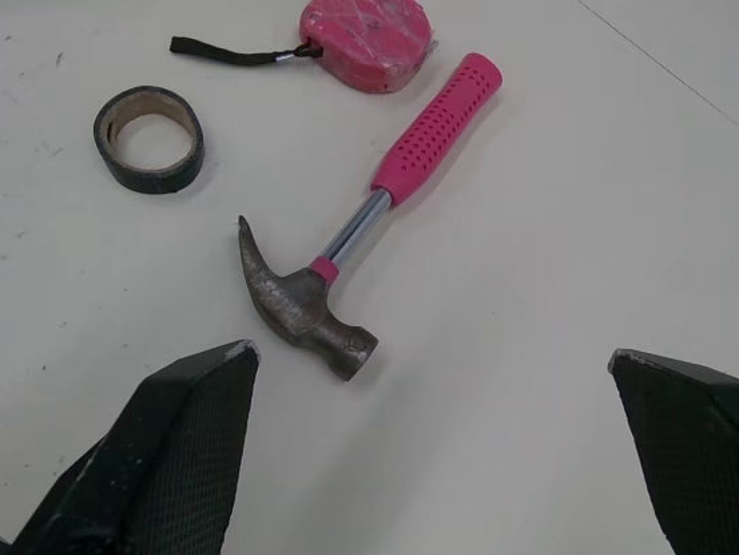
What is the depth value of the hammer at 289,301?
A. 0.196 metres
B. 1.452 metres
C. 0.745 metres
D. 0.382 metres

A. 0.196 metres

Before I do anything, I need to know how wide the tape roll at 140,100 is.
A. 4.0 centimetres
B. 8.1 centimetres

A. 4.0 centimetres

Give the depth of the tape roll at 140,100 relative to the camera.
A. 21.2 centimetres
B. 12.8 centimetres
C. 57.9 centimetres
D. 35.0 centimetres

A. 21.2 centimetres

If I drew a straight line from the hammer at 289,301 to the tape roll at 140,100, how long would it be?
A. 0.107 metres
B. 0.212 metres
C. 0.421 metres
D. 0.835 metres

A. 0.107 metres

